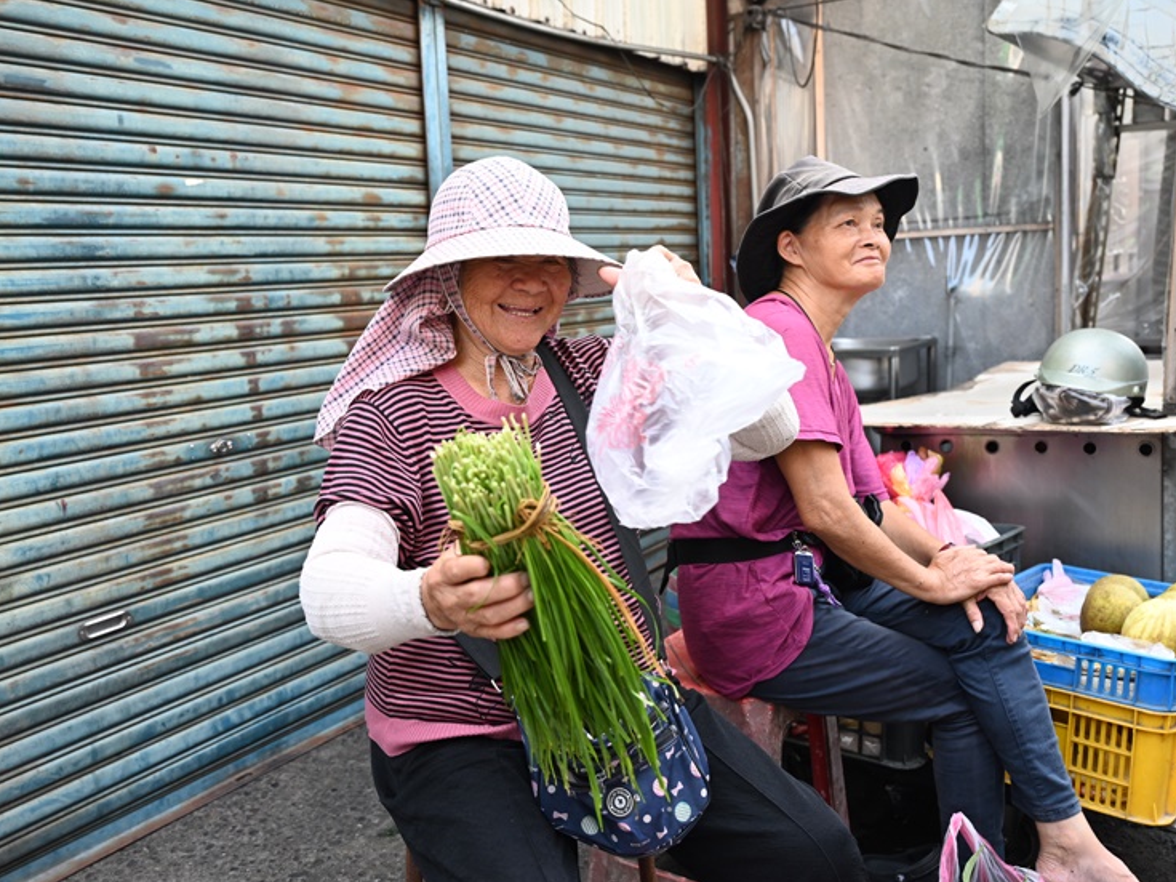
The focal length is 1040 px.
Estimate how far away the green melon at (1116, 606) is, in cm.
308.2
